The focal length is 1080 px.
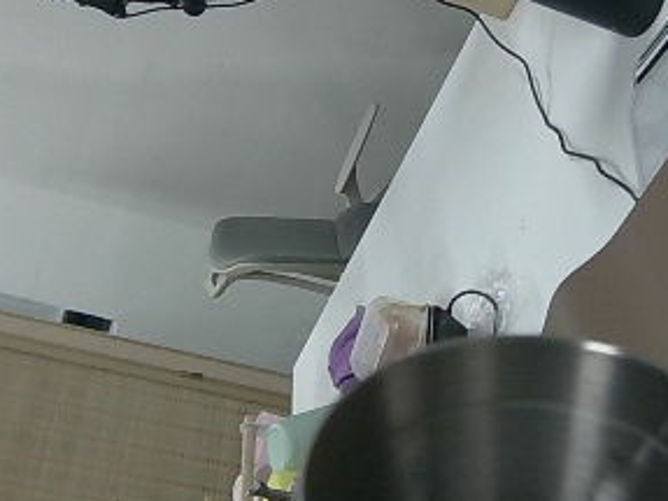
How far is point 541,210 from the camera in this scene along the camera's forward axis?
41.07 inches

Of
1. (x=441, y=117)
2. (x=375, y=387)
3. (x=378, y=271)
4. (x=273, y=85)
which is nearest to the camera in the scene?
(x=375, y=387)

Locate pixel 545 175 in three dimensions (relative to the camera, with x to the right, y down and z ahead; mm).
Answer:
(208, -73, 1051)

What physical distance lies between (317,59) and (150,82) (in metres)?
0.430

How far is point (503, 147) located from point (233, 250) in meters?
0.852

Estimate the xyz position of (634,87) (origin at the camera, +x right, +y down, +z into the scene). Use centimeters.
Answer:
(26.2, -14.2, 92.4)

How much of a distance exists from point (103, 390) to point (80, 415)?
0.263 feet

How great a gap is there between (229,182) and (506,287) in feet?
6.521

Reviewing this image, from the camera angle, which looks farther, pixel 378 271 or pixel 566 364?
pixel 378 271

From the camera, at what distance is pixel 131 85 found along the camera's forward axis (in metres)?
2.795

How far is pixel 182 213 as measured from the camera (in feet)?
10.019

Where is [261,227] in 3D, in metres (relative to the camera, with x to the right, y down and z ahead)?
(-0.138, -0.046, 2.115)

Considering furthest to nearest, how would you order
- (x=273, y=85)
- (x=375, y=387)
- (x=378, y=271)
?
1. (x=273, y=85)
2. (x=378, y=271)
3. (x=375, y=387)

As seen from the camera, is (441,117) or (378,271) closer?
(441,117)

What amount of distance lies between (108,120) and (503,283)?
1.959m

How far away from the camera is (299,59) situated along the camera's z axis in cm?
277.1

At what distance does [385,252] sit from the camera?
4.821 feet

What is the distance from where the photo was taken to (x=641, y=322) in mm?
627

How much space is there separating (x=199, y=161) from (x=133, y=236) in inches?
12.34

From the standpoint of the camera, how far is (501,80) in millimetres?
1232

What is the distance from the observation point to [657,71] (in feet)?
2.682

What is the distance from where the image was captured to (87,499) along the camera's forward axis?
2.113 meters

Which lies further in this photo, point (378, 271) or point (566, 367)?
point (378, 271)
